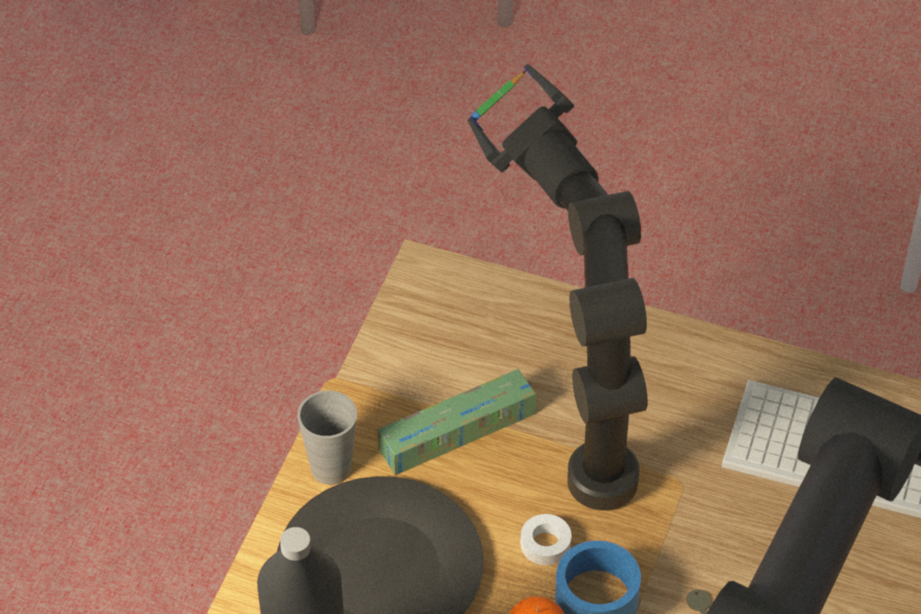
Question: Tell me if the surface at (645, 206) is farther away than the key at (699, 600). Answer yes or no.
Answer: yes

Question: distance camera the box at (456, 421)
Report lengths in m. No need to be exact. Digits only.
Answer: 2.9

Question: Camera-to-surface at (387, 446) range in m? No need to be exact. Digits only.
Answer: 2.9

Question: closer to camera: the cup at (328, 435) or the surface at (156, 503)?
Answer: cup at (328, 435)

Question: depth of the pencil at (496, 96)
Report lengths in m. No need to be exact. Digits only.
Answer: 3.0

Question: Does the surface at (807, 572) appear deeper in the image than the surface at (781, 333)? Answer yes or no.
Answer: no

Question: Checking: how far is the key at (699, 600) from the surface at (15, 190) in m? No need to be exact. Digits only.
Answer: 2.0

